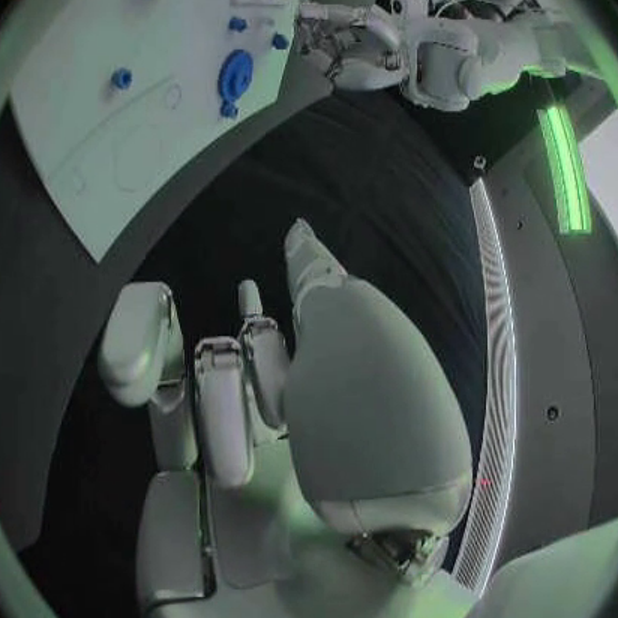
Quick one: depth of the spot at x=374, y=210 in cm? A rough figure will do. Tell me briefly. I'd estimate 104 cm.
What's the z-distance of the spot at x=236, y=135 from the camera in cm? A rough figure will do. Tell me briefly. Close to 31 cm.
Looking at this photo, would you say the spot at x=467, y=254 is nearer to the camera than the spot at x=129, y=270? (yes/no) no
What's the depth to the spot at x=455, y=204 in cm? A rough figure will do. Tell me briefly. About 150 cm from the camera.
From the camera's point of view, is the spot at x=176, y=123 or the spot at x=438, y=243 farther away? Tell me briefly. That's the spot at x=438, y=243.
